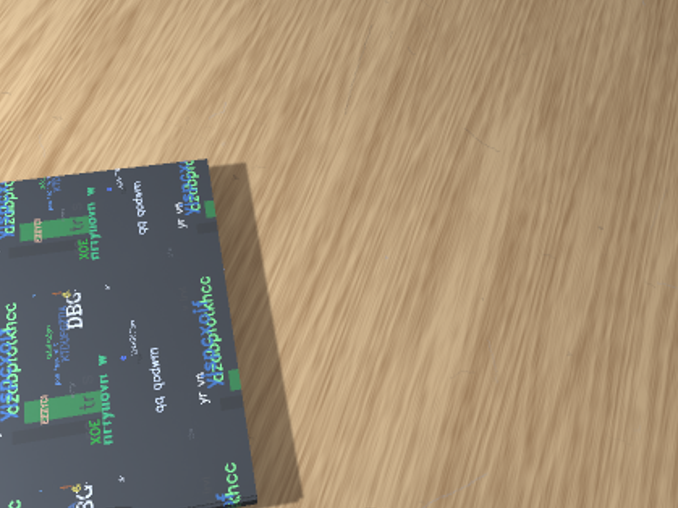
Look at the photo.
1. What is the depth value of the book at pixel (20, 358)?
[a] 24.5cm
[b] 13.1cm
[a]
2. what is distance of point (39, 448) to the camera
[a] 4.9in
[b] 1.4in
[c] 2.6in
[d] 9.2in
[d]
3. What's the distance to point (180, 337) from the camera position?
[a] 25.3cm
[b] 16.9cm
[a]
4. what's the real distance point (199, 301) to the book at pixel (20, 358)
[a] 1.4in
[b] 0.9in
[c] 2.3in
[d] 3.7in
[c]
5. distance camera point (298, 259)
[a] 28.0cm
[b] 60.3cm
[a]
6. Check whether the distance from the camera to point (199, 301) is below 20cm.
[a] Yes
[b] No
[b]
